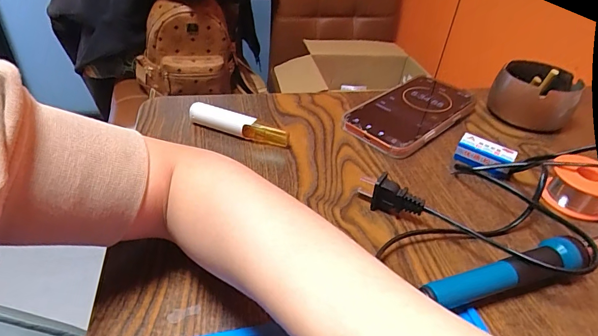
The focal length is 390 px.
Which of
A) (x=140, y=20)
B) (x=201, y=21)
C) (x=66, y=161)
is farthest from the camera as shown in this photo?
(x=140, y=20)

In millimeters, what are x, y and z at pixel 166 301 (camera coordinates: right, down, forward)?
(-81, 82, 238)

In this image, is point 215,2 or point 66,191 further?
point 215,2

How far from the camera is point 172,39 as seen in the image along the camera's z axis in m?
0.921

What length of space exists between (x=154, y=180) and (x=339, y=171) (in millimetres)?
178

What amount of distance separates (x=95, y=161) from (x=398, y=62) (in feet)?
3.313

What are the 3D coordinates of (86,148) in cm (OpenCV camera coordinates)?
(-10.7, -1.0, 19.3)

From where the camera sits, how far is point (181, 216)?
0.700 ft

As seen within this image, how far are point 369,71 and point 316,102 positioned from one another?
69.9 cm

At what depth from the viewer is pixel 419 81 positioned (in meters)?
0.487

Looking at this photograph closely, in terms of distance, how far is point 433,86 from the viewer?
0.469 m

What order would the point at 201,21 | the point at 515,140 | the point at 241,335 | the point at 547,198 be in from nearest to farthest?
the point at 241,335, the point at 547,198, the point at 515,140, the point at 201,21

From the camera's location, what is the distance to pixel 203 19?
902 mm

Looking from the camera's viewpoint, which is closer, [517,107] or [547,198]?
[547,198]

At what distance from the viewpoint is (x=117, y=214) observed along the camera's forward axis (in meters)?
0.204

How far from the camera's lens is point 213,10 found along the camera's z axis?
3.082ft

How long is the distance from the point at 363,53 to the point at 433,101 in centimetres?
66.7

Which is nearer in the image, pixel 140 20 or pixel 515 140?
pixel 515 140

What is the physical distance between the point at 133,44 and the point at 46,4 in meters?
0.316

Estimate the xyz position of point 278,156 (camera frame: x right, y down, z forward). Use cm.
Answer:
(-2.0, -1.2, 37.4)

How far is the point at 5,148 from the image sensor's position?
0.156m

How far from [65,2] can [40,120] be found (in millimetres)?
1111

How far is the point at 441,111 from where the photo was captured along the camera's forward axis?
433mm
